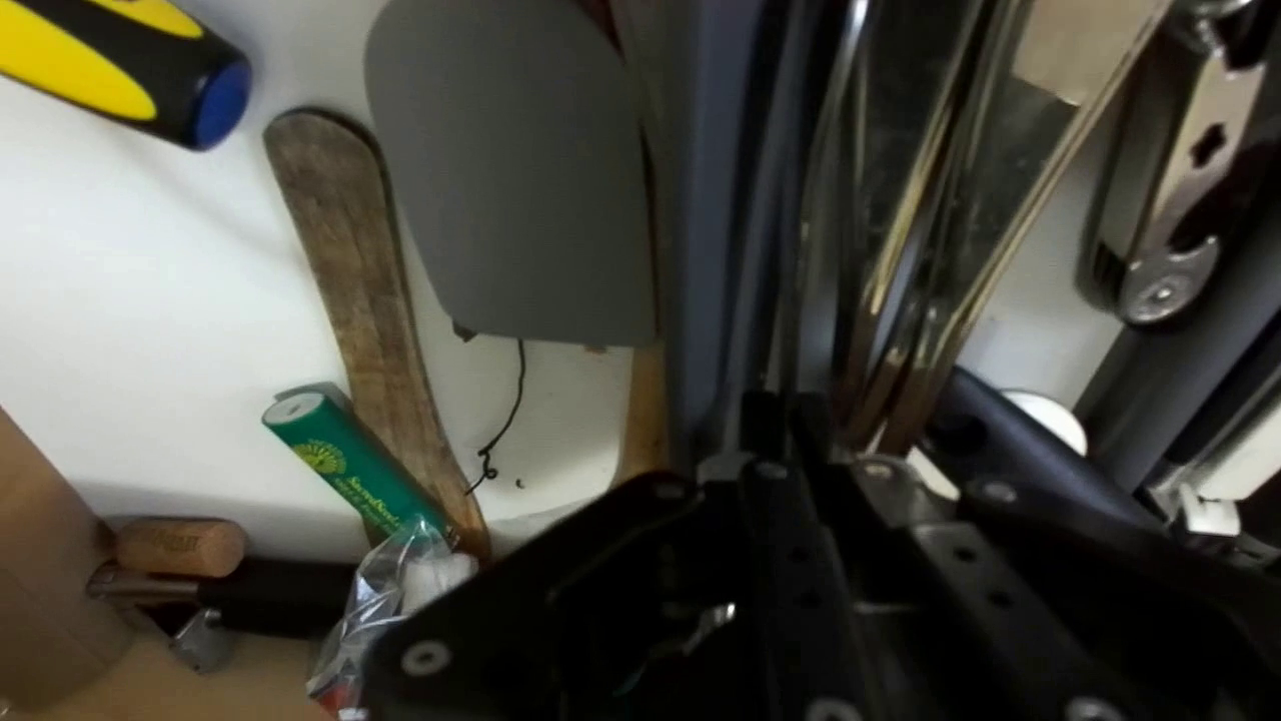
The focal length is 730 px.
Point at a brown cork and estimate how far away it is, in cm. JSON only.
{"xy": [162, 544], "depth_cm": 29.4}
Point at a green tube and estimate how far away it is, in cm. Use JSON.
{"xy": [317, 429], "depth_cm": 22.4}
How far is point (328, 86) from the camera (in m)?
0.158
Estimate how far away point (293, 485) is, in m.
0.277
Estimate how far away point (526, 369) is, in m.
0.215
